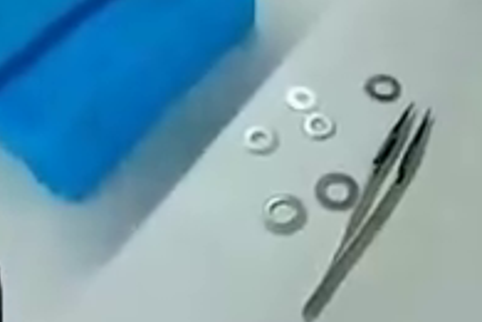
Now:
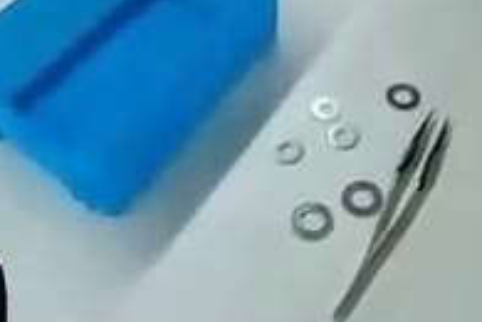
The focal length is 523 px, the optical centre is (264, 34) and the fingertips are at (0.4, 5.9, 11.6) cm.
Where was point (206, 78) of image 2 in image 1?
[177, 62]
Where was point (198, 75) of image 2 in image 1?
[168, 58]
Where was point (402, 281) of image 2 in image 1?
[378, 276]
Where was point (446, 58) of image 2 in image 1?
[431, 54]
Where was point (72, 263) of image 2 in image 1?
[36, 247]
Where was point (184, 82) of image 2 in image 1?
[152, 64]
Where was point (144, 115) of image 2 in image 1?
[109, 96]
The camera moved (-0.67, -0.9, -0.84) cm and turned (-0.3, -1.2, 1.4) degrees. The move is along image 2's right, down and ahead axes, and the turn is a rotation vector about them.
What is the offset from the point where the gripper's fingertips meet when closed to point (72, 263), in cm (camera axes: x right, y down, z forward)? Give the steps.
Same point in image 1: (36, 247)
Lens distortion: too large to triangulate
Depth by eye ≈ 21.1 cm
Right of the camera ≈ -8.7 cm
Down from the camera ≈ 10.4 cm
From the fingertips = (right, down, depth) - fingertips = (-8.7, 10.4, 21.1) - (0.4, 5.9, 11.6) = (-9.1, 4.5, 9.5) cm
Between the fingers? no
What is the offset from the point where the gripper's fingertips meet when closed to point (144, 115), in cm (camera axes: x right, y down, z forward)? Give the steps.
Same point in image 1: (109, 96)
Lens distortion: small
Corrected for the turn = (109, 96) rotated by (0.3, 1.2, -1.4) degrees = (122, 96)
Parallax in x = 122 - 144 = -22 px
Pixels from centre = 122 - 264 = -142 px
Depth = (focal length × move right - pixels from centre × move ahead) / parallax = (523 × (-0.67) - (-142) × (-0.84)) / (-22) = (-350.41 - 119.28) / (-22) = -469.69 / (-22) = 21.3 cm
Right of the camera = (x - centre x) × depth / focal length = (144 - 264) × 21.3 / 523 = -4.9 cm
Down from the camera = (y - centre y) × depth / focal length = (115 - 34) × 21.3 / 523 = 3.3 cm
From the fingertips = (right, down, depth) - fingertips = (-4.9, 3.3, 21.3) - (0.4, 5.9, 11.6) = (-5.3, -2.6, 9.7) cm
Between the fingers? no
